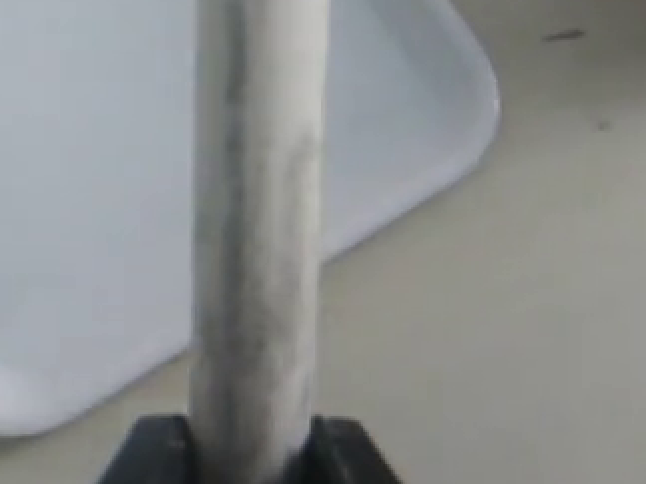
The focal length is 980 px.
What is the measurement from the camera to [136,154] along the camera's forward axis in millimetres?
304

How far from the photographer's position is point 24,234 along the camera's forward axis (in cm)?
29.6

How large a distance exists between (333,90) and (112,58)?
7.1cm

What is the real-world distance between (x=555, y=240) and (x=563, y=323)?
26 mm

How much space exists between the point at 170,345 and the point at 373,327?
0.205ft

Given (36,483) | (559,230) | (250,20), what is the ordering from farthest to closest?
(559,230) > (36,483) > (250,20)

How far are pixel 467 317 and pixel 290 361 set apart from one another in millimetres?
208

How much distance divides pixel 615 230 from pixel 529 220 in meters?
0.027

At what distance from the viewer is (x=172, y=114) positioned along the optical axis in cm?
30.7

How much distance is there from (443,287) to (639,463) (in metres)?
0.077

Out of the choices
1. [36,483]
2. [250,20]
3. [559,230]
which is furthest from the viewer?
[559,230]

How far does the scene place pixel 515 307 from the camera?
0.308m

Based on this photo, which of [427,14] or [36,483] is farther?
[427,14]

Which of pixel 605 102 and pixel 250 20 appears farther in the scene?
pixel 605 102

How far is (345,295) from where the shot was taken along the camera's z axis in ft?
0.995

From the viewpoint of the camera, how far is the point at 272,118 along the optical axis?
0.315ft

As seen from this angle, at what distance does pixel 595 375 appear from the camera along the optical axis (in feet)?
1.007

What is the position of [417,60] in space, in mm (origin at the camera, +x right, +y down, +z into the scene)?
(30, -58, 316)

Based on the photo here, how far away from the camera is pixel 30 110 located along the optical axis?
30.3cm

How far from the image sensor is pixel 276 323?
102 mm

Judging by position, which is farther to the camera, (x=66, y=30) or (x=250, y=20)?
(x=66, y=30)

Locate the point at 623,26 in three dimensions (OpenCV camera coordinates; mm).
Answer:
(96, -70, 326)

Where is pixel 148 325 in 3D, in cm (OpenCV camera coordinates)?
(-5.3, 2.5, 29.5)
